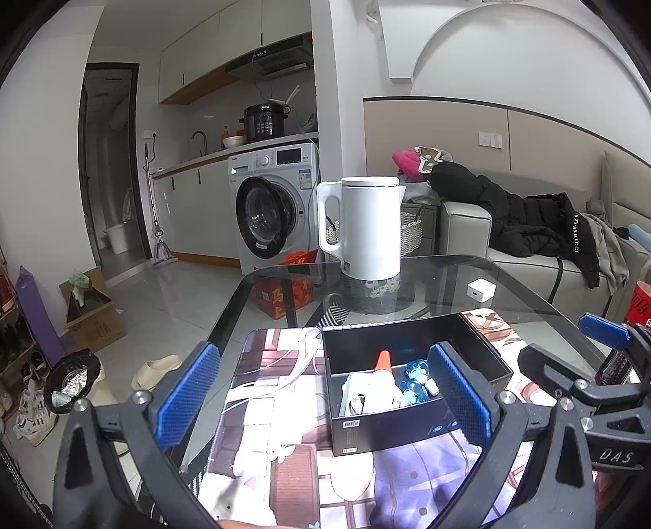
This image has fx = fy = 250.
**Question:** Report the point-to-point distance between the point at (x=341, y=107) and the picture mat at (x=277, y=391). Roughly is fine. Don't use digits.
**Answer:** one hundred thirty-two centimetres

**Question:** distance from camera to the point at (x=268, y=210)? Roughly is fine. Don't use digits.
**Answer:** one hundred forty-six centimetres

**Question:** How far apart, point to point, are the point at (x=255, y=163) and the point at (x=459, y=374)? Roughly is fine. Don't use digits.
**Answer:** one hundred fifty centimetres

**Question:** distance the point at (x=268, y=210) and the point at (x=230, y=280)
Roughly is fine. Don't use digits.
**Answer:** fifty-eight centimetres

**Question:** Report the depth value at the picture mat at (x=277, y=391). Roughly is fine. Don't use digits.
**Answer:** twenty-eight centimetres

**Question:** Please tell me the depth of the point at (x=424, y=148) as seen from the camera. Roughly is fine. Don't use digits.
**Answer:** one hundred thirty-seven centimetres

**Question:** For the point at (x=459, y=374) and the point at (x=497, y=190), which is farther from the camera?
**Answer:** the point at (x=497, y=190)

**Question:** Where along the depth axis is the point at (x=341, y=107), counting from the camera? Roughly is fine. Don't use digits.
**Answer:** one hundred twelve centimetres

